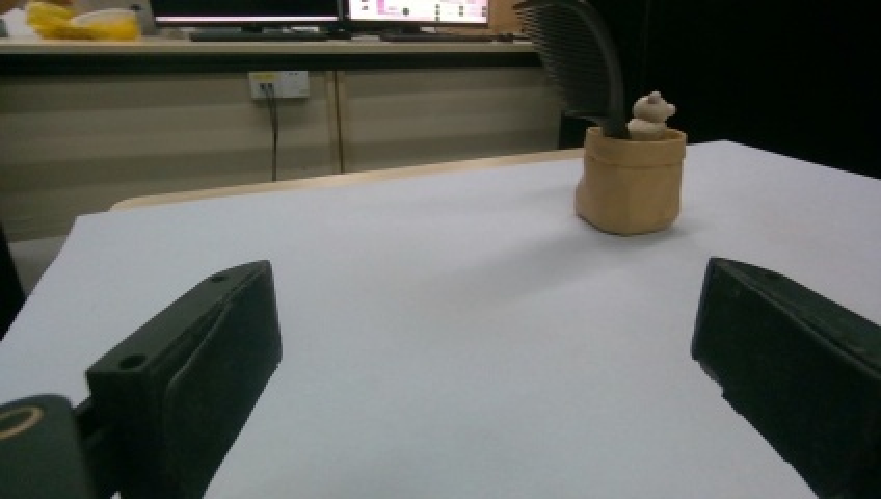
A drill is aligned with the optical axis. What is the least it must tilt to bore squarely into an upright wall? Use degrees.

28

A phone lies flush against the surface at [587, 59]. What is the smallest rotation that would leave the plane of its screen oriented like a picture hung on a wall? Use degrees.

41

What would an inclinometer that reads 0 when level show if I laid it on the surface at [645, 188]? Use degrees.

88

